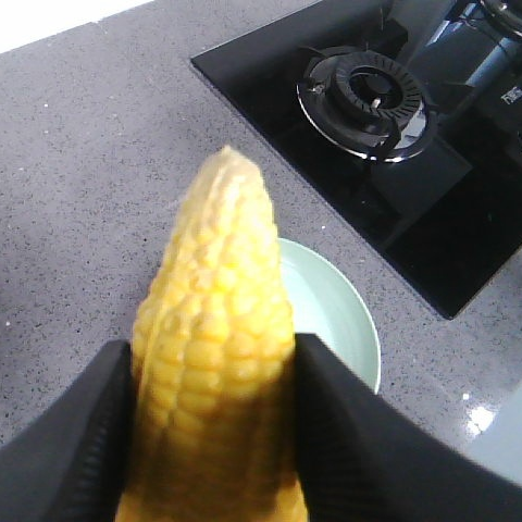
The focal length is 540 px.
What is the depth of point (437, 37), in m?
0.760
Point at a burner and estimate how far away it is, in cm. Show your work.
Location: (360, 98)
Opposite edges: (306, 73), (430, 136)
Size in pixels = sqrt((430 - 306)^2 + (136 - 73)^2) = 139 px
Real size ≈ 16.2 cm
Depth = focal length * real size / size in pixels = 540 * 16.2 / 139 = 62.9 cm
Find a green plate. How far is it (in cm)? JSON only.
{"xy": [328, 307], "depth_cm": 48.7}
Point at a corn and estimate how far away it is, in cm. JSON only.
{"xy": [213, 331], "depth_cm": 9.9}
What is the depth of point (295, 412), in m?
0.108
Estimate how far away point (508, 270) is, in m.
0.570
